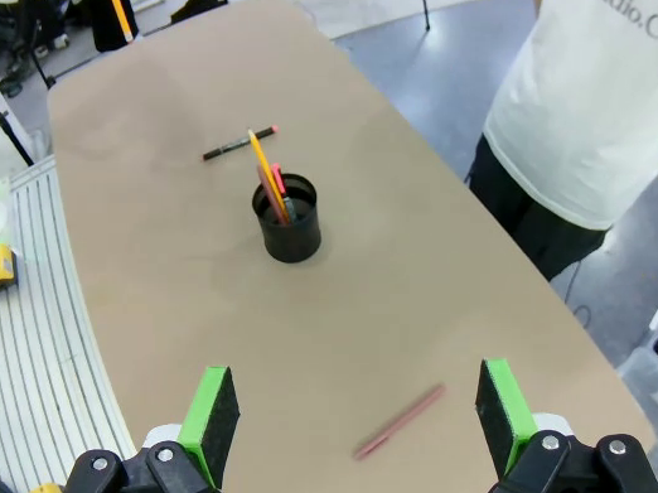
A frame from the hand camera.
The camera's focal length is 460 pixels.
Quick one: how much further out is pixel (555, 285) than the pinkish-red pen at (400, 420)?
1072mm
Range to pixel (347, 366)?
564mm
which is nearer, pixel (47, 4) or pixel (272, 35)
pixel (272, 35)
